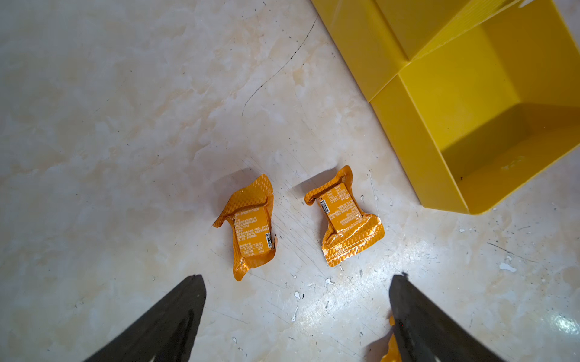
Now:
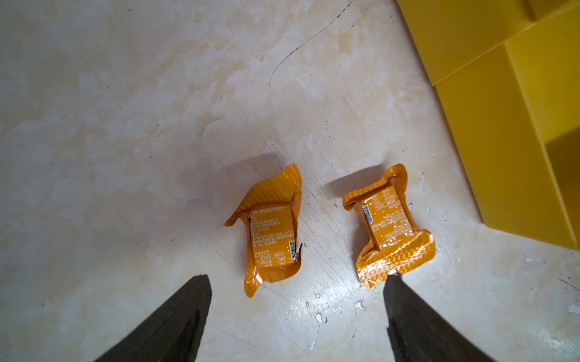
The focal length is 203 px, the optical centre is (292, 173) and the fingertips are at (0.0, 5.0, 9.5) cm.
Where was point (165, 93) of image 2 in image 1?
[162, 130]
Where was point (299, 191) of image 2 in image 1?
[271, 195]
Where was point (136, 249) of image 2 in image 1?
[146, 254]
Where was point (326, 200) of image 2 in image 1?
[294, 200]
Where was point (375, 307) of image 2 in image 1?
[341, 281]
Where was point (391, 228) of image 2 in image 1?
[345, 215]
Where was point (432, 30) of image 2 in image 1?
[359, 64]
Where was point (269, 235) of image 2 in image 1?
[249, 231]
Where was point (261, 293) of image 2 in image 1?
[249, 279]
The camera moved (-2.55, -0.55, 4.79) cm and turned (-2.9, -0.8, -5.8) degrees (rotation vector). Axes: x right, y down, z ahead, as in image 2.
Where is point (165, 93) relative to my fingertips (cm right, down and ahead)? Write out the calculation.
Match in image 1: (162, 130)
Lens distortion: small, but non-square pixels can throw off triangulation
Estimated depth ≈ 16.4 cm
Right of the camera ≈ -10.3 cm
Down from the camera ≈ -6.1 cm
From the fingertips = (right, down, depth) - fingertips = (-10.3, -6.1, 16.4) - (0.0, 5.0, 9.5) = (-10.3, -11.1, 6.9) cm
Would closing now pinch that exact spot? no
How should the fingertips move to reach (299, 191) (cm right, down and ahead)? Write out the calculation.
Match in image 1: (271, 195)
Lens distortion: small
Without the rotation = (271, 195) rotated by (2.9, 0.8, 5.8) degrees = (272, 183)
Parallax in x = 272 - 299 = -27 px
Pixels from centre = 272 - 292 = -20 px
Depth = (focal length × move right - pixels from centre × move ahead) / parallax = (203 × (-2.55) - (-20) × 4.79) / (-27) = (-517.65 - (-95.8)) / (-27) = -421.85 / (-27) = 15.6 cm
Right of the camera = (x - centre x) × depth / focal length = (299 - 292) × 15.6 / 203 = 0.5 cm
Down from the camera = (y - centre y) × depth / focal length = (191 - 173) × 15.6 / 203 = 1.4 cm
From the fingertips = (right, down, depth) - fingertips = (0.5, 1.4, 15.6) - (0.0, 5.0, 9.5) = (0.5, -3.6, 6.1) cm
Would closing now pinch that exact spot? no
